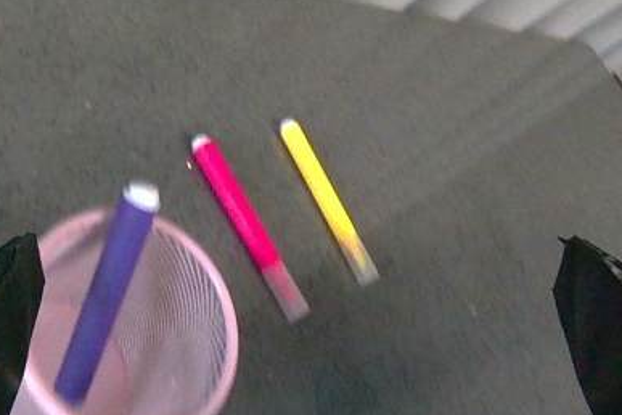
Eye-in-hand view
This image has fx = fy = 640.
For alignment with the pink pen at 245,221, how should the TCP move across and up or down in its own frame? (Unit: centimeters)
The in-plane displacement from the gripper axis to the pink pen at 245,221 amounts to 0.2 cm left and 19.3 cm down.
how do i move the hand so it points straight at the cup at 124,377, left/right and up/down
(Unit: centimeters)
6.3 cm left and 19.4 cm down in the end effector's frame.
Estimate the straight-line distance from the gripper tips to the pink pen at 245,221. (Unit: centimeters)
About 32.0 cm from the pink pen at 245,221.
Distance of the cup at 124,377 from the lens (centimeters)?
I'd say 31.5 cm.
